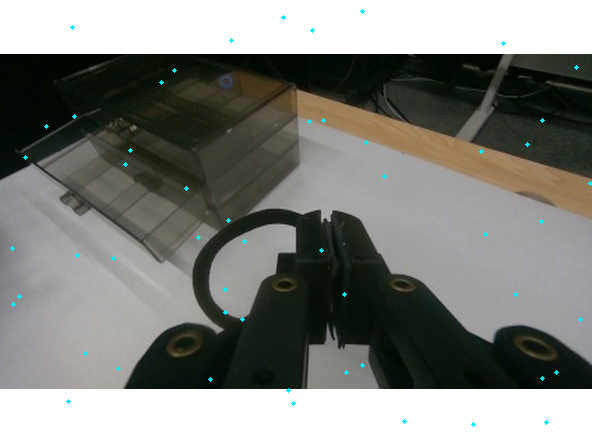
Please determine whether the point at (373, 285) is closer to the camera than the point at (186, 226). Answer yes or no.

Yes.

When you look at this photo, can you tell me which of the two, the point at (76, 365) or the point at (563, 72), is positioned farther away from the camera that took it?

The point at (563, 72).

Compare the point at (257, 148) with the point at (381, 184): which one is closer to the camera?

The point at (257, 148).

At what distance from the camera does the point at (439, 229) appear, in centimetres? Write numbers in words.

Thirty-one centimetres.

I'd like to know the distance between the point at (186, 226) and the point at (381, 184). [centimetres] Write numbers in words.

Twenty-two centimetres.

